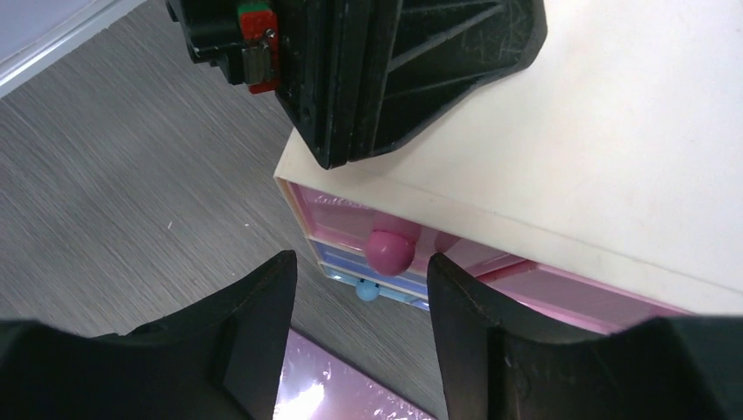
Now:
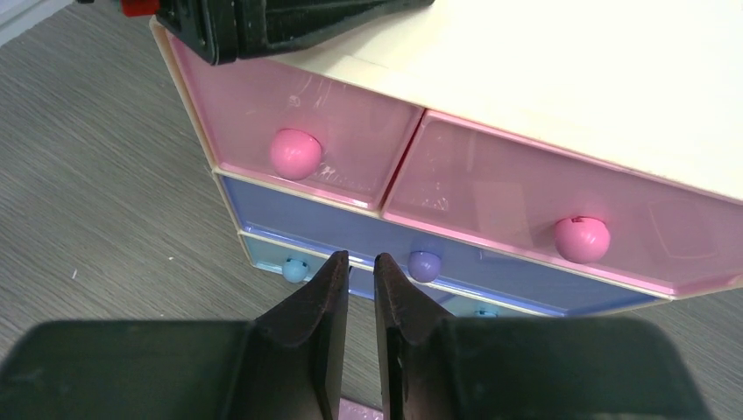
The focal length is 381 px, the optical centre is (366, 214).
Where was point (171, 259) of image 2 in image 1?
[247, 226]
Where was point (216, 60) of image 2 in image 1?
moved
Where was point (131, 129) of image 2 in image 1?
[228, 100]
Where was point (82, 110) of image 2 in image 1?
[190, 77]
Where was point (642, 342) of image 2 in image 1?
on the gripper
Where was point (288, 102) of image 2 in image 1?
moved
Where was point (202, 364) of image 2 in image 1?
on the gripper
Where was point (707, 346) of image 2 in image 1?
out of view
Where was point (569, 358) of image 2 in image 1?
on the gripper
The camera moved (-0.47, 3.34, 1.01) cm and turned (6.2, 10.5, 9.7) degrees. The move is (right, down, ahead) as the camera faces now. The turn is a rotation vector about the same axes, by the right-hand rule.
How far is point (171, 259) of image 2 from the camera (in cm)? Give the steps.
Match in image 1: (247, 226)
Lens distortion: small
Without the rotation = (247, 226) rotated by (-6.2, -10.5, -9.7) degrees = (171, 298)
Parallax in y = 298 - 259 = 39 px
Pixels from centre = 298 - 214 = 84 px
Depth = (focal length × move down - pixels from centre × move ahead) / parallax = (381 × 3.34 - 84 × 1.01) / 39 = (1272.54 - 84.84) / 39 = 1187.7 / 39 = 30.5 cm
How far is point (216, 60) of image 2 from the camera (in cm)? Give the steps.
Match in image 1: it moved, so can't triangulate
Estimated depth ≈ 7.2 cm
